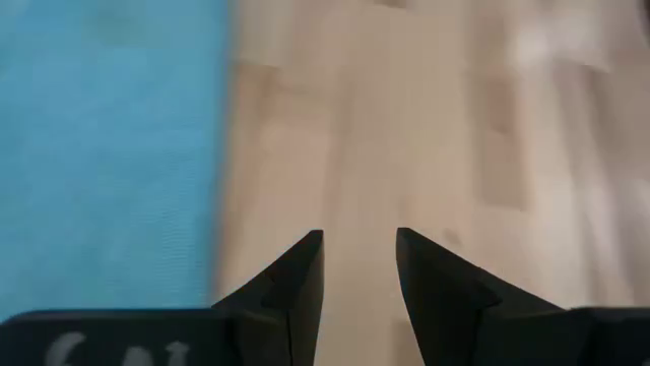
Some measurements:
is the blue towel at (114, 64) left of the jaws Yes.
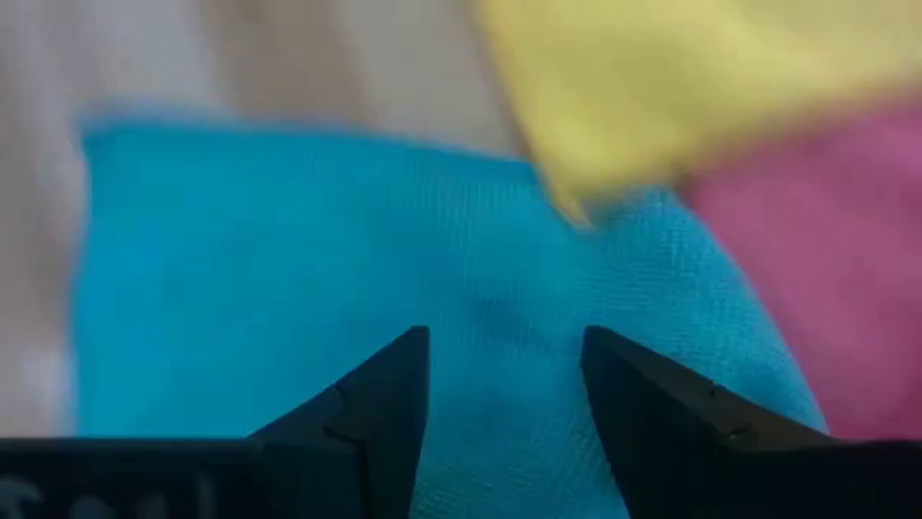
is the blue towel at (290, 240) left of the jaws Yes.
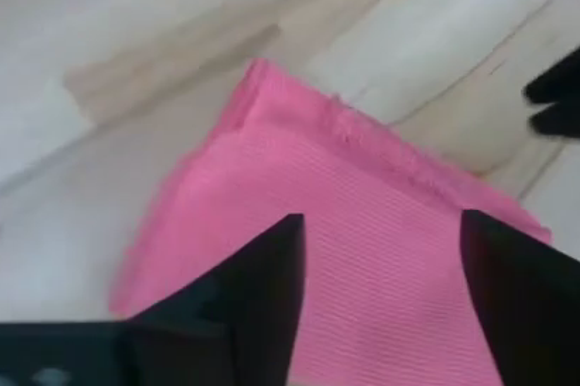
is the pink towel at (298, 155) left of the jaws Yes.
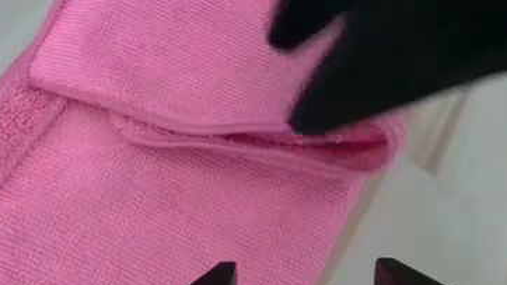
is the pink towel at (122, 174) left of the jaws Yes.
